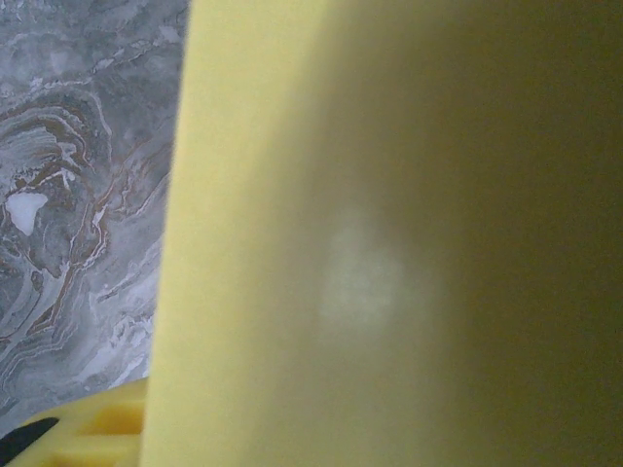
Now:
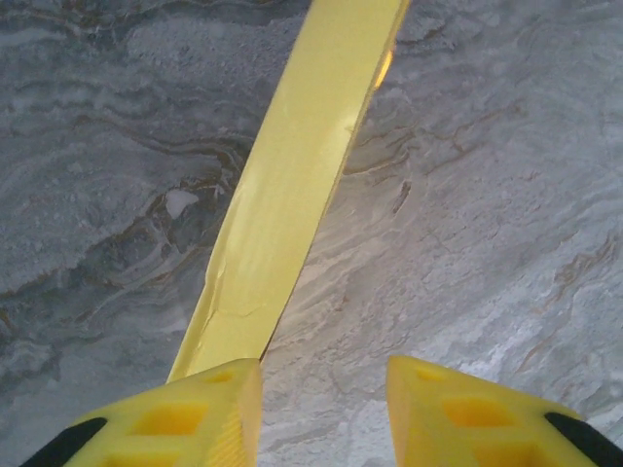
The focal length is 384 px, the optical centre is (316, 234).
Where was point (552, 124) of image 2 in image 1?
out of view
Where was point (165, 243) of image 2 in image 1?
[33, 271]
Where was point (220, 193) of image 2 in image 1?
[70, 179]
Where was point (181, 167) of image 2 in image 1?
[8, 160]
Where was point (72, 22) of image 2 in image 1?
out of view
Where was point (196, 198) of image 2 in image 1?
[44, 198]
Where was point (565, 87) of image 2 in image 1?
out of view
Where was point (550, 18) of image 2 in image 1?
out of view
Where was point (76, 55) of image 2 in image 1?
out of view
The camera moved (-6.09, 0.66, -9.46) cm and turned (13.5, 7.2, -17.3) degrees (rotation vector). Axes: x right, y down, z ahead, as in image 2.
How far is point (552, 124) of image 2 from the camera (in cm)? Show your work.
Match in image 1: out of view, so can't triangulate
Estimated depth ≈ 26.4 cm
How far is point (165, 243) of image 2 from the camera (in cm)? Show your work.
Match in image 1: (33, 271)
Lens distortion: small
Corrected for the turn = (33, 271) rotated by (-13.5, -7.2, 17.3) degrees = (-71, 266)
Parallax in x = -71 - 165 = -236 px
Pixels from centre = -71 - 316 = -387 px
Depth = (focal length * move right - pixels from centre * move ahead) / parallax = (384 * (-6.09) - (-387) * (-9.46)) / (-236) = (-2338.56 - 3661.02) / (-236) = -5999.58 / (-236) = 25.4 cm
